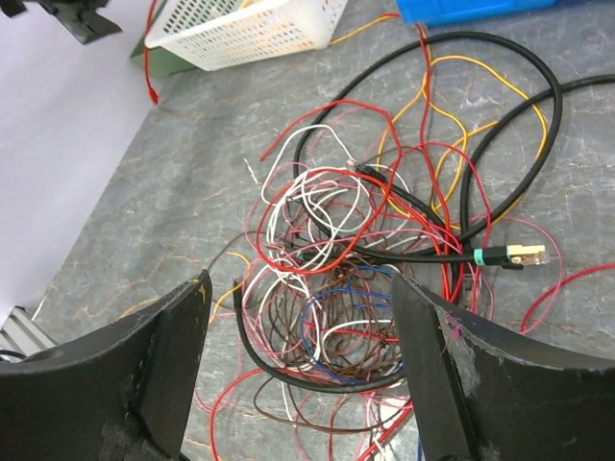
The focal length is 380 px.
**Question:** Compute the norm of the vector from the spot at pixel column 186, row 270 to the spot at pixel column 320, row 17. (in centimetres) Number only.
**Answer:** 36

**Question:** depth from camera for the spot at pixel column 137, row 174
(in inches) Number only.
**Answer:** 26

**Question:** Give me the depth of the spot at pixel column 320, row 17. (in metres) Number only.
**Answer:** 0.47

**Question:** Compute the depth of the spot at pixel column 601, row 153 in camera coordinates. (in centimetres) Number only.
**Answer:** 28

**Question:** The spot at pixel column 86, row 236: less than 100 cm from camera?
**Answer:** Yes

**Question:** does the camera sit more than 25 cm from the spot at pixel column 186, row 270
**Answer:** Yes

